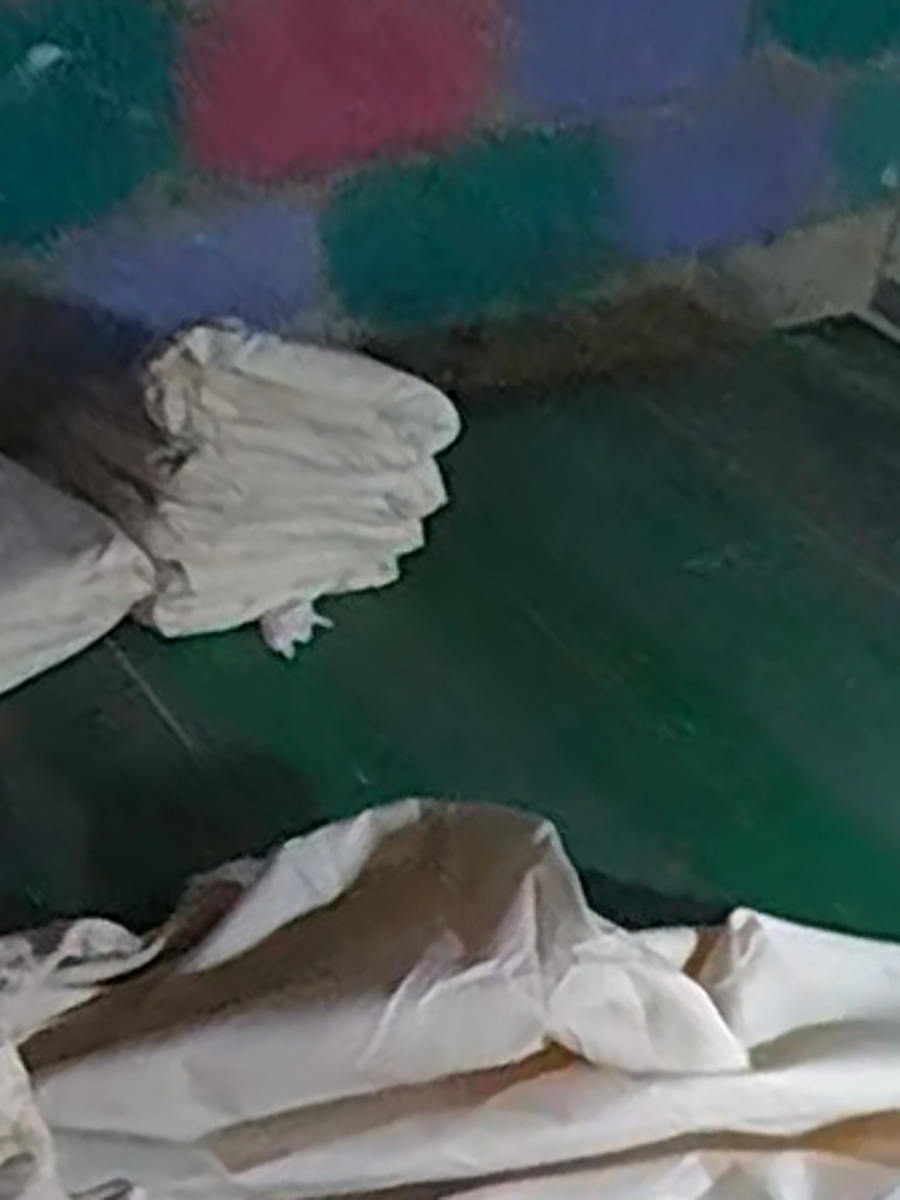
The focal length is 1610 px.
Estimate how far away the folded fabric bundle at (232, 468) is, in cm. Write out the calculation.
Edges: (51, 441), (456, 439)
Real size ≈ 26.3 cm
Size in the image = √((456 - 51)² + (441 - 439)²) = 405 px
Depth = focal length · real size / size in the image = 1610 · 26.3 / 405 = 104.6 cm
